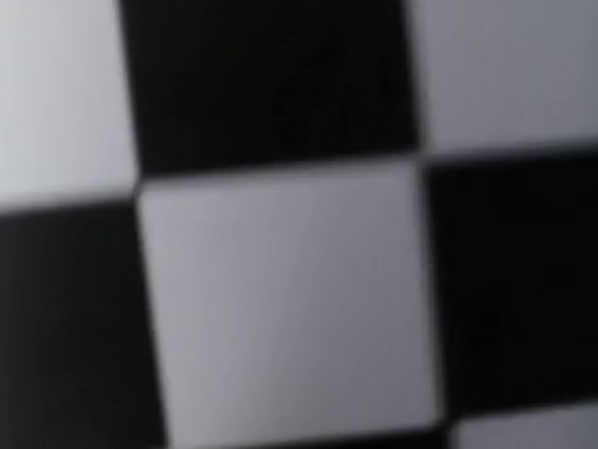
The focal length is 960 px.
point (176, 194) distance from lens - 0.108m
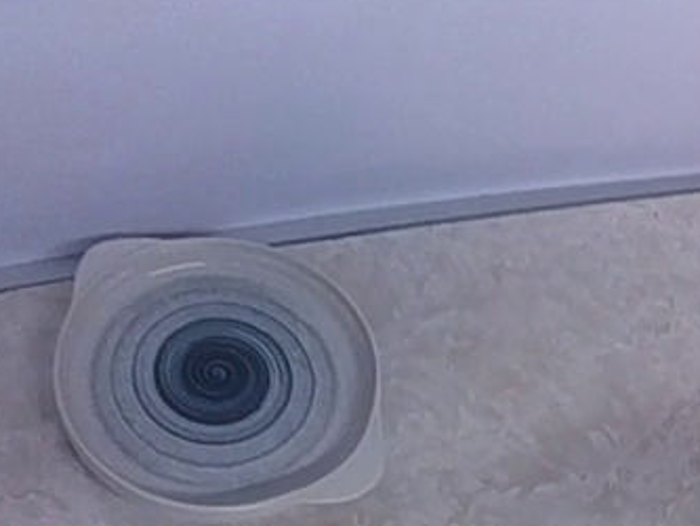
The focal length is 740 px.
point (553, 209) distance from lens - 0.598m
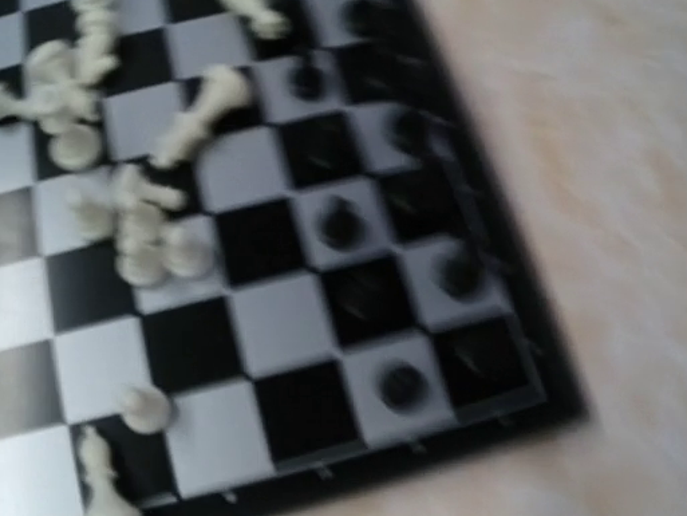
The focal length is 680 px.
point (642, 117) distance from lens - 0.296m
